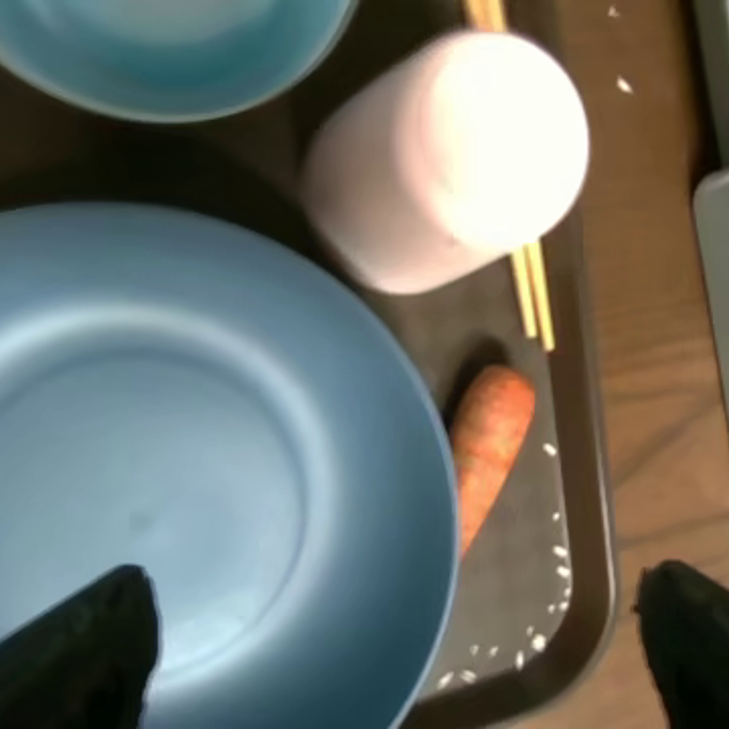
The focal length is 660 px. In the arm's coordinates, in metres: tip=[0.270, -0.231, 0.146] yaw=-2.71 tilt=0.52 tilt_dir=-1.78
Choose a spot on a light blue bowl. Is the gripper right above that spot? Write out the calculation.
Light blue bowl: pixel (142, 59)
Spot straight below the gripper: (256, 439)
Error right in the image ≈ -0.038 m
Error up in the image ≈ 0.126 m
Image right, in the arm's axes = (cos(yaw), sin(yaw)) = (cos(-2.71), sin(-2.71)) = (-0.908, -0.418)
Image up, in the arm's axes = (-sin(yaw), cos(yaw)) = (0.418, -0.908)
Move = error right · image right + error up · image up = -0.038 · (-0.908, -0.418) + 0.126 · (0.418, -0.908) = (0.087, -0.099) m
Goal = tip + move = (0.270, -0.231) + (0.087, -0.099) = (0.357, -0.330) m
Length of the move = √(0.087² + (-0.099)²) = 0.132 m
Lined up (within 0.02 m)? 0.132 ≥ 0.02, so no
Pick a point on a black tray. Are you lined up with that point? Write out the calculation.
Black tray: pixel (17, 152)
Spot straight below the gripper: (256, 439)
Error right in the image ≈ -0.076 m
Error up in the image ≈ 0.096 m
Image right, in the arm's axes = (cos(yaw), sin(yaw)) = (cos(-2.71), sin(-2.71)) = (-0.908, -0.418)
Image up, in the arm's axes = (-sin(yaw), cos(yaw)) = (0.418, -0.908)
Move = error right · image right + error up · image up = -0.076 · (-0.908, -0.418) + 0.096 · (0.418, -0.908) = (0.109, -0.055) m
Goal = tip + move = (0.270, -0.231) + (0.109, -0.055) = (0.379, -0.286) m
Length of the move = √(0.109² + (-0.055)²) = 0.122 m
Lined up (within 0.02 m)? 0.122 ≥ 0.02, so no
